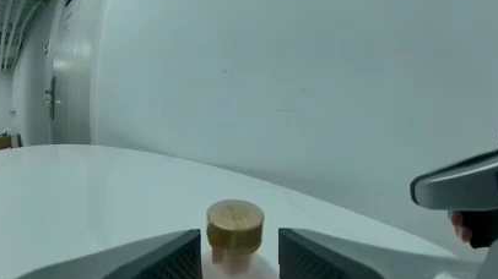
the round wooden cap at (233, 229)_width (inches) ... 1
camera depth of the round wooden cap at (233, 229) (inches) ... 3
